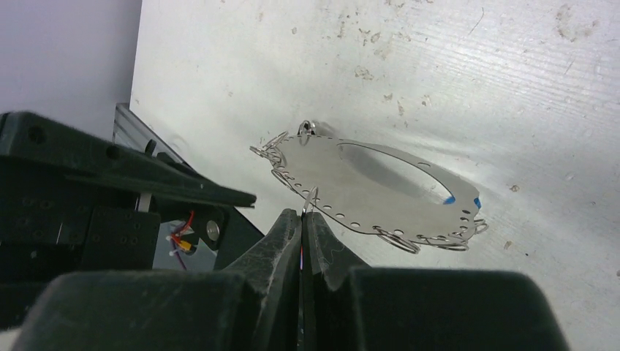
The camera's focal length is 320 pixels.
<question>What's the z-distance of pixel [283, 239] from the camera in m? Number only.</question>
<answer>0.099</answer>
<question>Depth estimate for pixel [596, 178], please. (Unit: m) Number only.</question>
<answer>0.201</answer>
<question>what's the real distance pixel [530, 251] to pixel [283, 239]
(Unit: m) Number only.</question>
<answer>0.215</answer>
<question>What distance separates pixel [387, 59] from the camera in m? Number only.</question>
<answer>0.280</answer>
